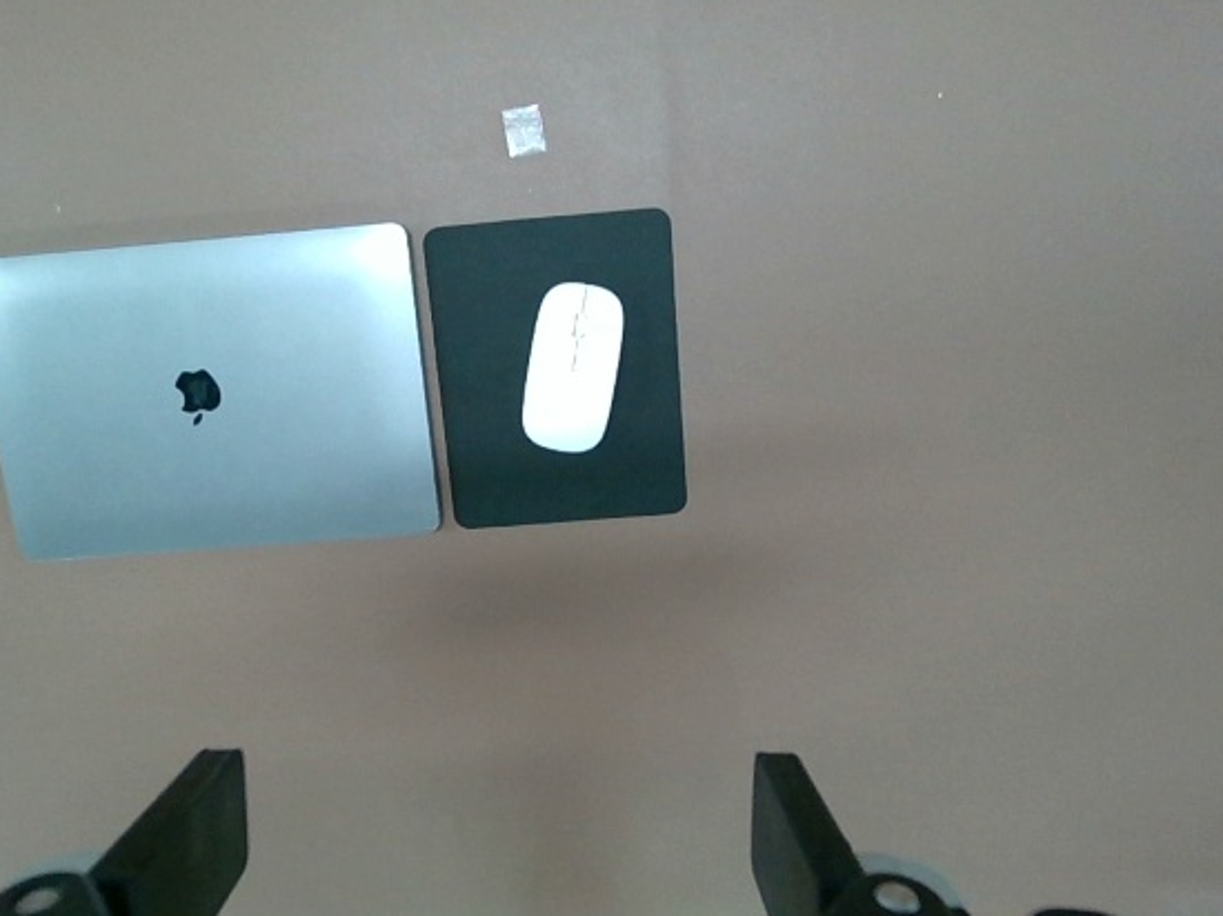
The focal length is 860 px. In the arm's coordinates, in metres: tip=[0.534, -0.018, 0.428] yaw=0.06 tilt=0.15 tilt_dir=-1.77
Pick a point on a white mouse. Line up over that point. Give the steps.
White mouse: at (572, 372)
Going straight down, the gripper lands at: (565, 391)
Gap right in the image ≈ 0.005 m
Gap up in the image ≈ 0.013 m
Image right, in the arm's axes = (cos(yaw), sin(yaw)) = (cos(0.06), sin(0.06)) = (0.998, 0.060)
Image up, in the arm's axes = (-sin(yaw), cos(yaw)) = (-0.060, 0.998)
Move = gap right × image right + gap up × image up = 0.005 × (0.998, 0.060) + 0.013 × (-0.060, 0.998) = (0.004, 0.013) m
Target = tip + move = (0.534, -0.018) + (0.004, 0.013) = (0.538, -0.005) m
Distance to move = √(0.004² + 0.013²) = 0.014 m
Lined up to begin with (within 0.02 m)? 0.014 < 0.02, so yes
